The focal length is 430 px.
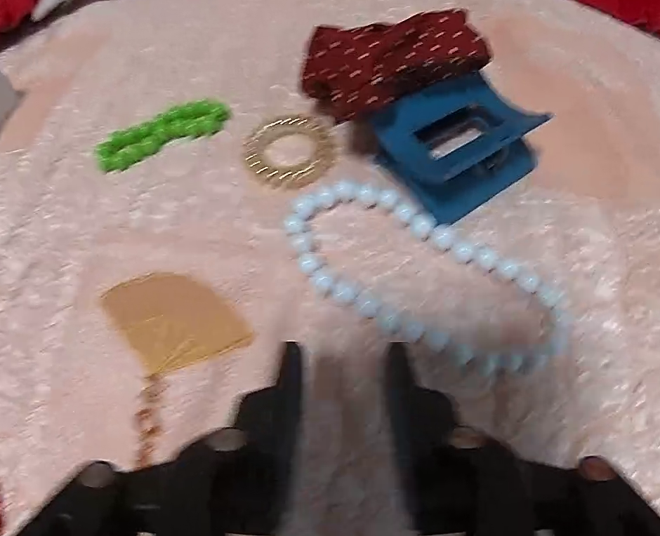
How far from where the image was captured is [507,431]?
13.1 cm

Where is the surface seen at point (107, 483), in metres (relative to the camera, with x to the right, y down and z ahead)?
(-0.042, 0.041, 0.066)

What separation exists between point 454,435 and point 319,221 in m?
0.115

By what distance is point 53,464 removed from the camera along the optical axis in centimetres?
13.8

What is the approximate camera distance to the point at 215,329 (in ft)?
0.528

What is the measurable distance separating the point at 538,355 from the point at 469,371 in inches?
1.06

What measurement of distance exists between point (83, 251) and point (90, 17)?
28.2cm

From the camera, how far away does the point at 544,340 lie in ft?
0.472

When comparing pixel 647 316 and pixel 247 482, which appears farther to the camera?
pixel 647 316

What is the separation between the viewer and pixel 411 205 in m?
0.175

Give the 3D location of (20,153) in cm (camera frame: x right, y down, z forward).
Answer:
(-21.1, -7.5, 23.1)

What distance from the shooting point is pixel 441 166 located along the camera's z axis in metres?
0.155

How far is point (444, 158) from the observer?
0.515ft

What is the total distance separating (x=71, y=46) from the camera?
289 mm

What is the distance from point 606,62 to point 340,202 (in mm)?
202

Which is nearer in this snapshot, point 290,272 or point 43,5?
point 290,272

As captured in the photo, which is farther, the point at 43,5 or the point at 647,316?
the point at 43,5
